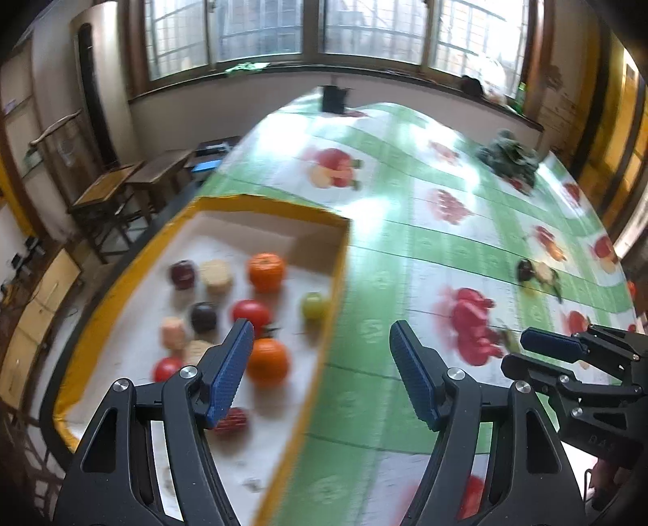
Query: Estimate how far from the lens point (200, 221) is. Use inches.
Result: 10.8
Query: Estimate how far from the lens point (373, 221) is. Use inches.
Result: 12.0
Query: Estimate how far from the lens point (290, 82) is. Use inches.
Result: 42.4
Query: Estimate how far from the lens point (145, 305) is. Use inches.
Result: 7.9
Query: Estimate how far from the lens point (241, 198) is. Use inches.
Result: 9.9
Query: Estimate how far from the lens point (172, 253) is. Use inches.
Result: 9.5
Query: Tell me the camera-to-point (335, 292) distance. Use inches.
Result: 7.3
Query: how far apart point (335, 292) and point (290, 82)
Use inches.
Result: 53.3
